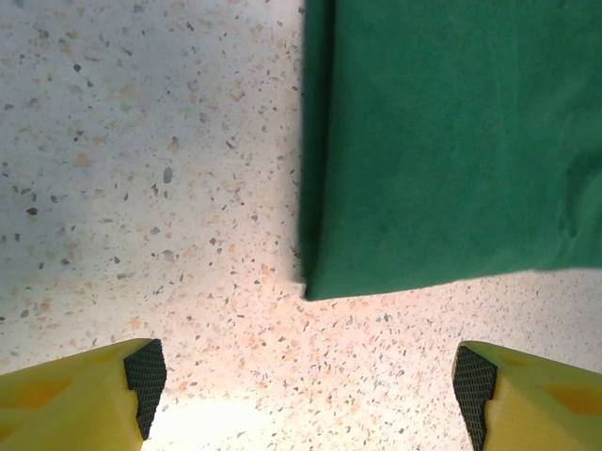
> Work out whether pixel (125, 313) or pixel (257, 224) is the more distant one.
pixel (257, 224)
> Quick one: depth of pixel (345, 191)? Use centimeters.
16.7
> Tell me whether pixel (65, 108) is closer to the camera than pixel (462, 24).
Yep
